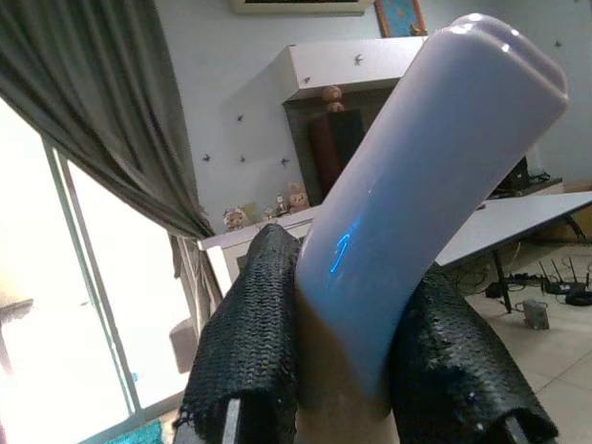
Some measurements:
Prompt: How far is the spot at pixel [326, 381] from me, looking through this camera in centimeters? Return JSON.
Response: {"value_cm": 7.2}

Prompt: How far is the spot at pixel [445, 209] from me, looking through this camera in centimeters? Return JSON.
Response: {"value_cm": 6.5}

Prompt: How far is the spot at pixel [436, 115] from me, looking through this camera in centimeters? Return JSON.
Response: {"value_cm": 6.2}

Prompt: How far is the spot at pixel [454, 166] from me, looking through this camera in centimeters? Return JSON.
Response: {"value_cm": 6.3}

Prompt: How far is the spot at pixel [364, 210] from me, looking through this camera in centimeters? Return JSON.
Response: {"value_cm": 6.7}

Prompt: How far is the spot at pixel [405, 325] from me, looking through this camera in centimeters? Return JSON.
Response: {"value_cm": 6.6}

